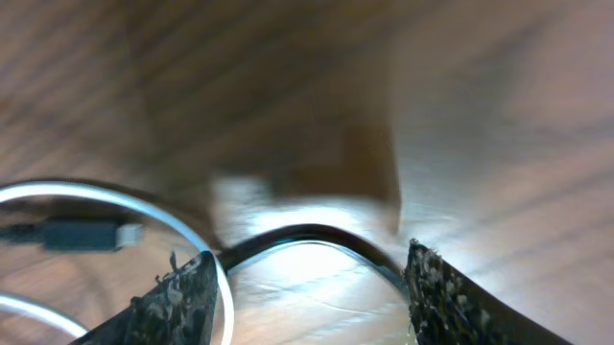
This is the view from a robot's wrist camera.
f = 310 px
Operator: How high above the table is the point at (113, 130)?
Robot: 0 mm
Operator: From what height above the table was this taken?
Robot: 83 mm
